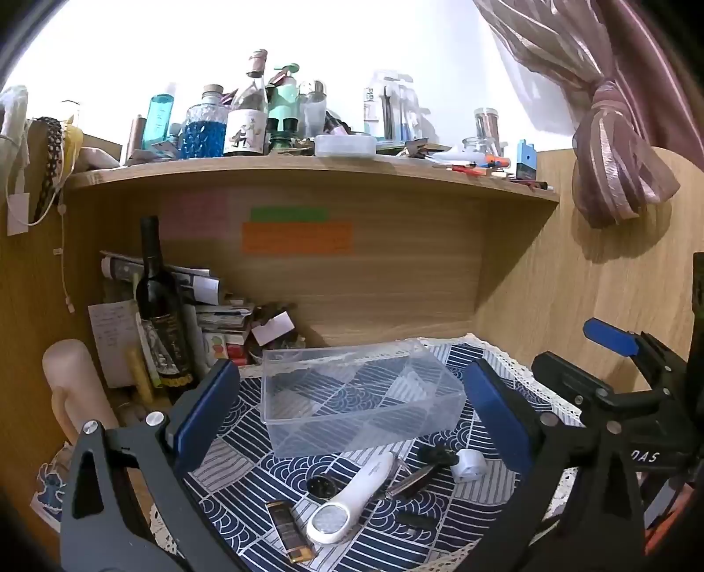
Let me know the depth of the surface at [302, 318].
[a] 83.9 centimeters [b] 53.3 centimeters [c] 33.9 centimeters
[b] 53.3 centimeters
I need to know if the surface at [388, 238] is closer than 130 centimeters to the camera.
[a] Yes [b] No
[a] Yes
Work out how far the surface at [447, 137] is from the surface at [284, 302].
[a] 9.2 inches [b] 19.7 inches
[b] 19.7 inches
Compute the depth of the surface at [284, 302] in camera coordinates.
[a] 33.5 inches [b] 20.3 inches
[b] 20.3 inches
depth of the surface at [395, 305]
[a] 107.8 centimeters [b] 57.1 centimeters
[b] 57.1 centimeters
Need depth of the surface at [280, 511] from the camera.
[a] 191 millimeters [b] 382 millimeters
[a] 191 millimeters
